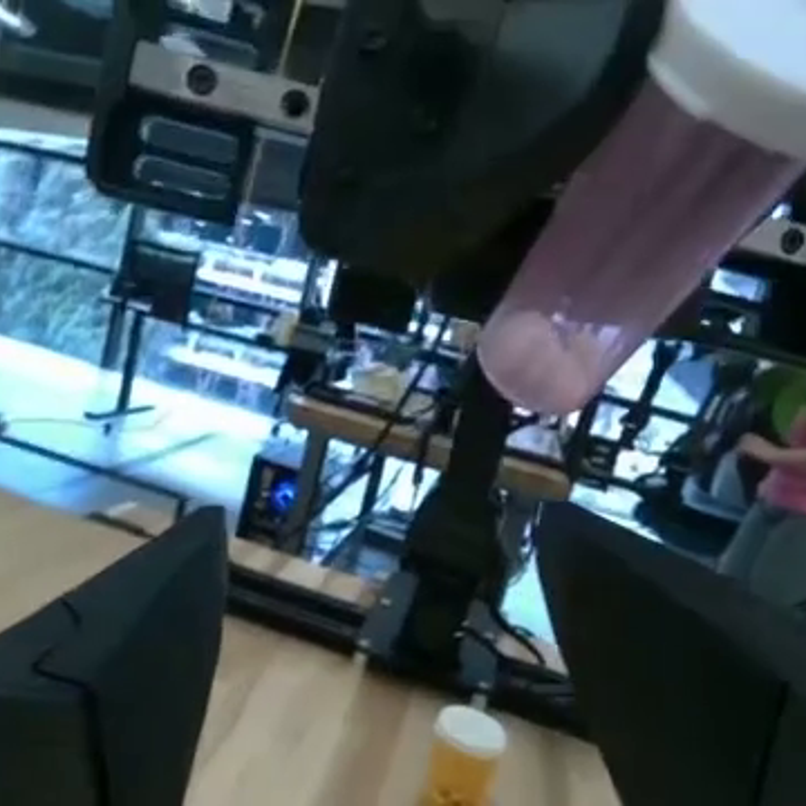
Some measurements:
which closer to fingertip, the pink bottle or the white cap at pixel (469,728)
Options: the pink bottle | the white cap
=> the pink bottle
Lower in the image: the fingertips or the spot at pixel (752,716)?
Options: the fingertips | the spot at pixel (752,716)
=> the spot at pixel (752,716)
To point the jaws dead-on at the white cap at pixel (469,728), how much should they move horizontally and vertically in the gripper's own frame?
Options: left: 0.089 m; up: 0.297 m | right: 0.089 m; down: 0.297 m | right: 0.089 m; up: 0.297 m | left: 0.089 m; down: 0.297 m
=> right: 0.089 m; down: 0.297 m
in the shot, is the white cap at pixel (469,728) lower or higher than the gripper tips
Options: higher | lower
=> lower
